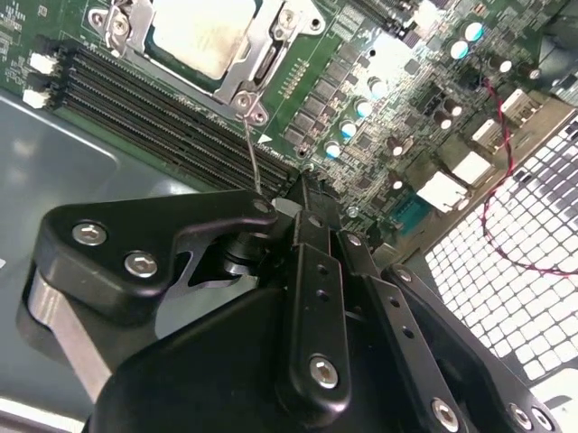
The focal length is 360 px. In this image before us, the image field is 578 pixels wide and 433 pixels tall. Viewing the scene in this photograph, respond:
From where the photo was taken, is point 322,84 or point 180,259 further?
point 322,84

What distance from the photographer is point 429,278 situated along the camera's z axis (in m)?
0.192

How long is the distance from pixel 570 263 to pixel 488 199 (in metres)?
0.057

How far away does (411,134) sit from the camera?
0.204m

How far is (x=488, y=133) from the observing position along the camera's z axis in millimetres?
186

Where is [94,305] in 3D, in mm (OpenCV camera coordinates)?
(-36, 17, 67)

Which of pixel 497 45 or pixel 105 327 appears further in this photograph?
pixel 497 45

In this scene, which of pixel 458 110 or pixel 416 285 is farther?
pixel 458 110

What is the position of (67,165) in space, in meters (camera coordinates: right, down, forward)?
(-0.129, -0.029, 0.209)

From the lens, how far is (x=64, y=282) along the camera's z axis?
0.217 ft

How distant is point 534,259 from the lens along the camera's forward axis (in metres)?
0.143

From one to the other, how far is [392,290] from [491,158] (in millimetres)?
131

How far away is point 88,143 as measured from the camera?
207 millimetres

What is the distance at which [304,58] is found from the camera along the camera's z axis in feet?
0.605

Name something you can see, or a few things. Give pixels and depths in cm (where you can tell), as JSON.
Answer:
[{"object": "thin wire locking lever", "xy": [251, 145]}, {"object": "cpu cover", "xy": [266, 46], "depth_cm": 17.7}, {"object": "perforated panel", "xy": [506, 271], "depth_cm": 15.2}]

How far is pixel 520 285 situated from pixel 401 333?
0.304 feet

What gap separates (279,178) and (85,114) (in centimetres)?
11.7

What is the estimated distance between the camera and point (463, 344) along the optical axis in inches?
3.66
